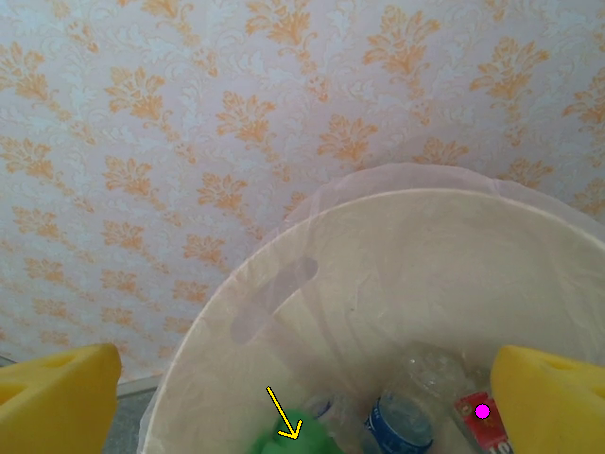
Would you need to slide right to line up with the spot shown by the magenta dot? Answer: Yes.
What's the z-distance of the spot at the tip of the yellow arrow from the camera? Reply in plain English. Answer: That's 11.2 in.
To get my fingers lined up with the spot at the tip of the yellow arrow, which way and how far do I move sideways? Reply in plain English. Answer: My estimate is 0.4 in to the left.
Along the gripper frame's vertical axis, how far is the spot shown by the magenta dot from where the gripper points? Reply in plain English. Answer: The spot shown by the magenta dot is 9.6 in down.
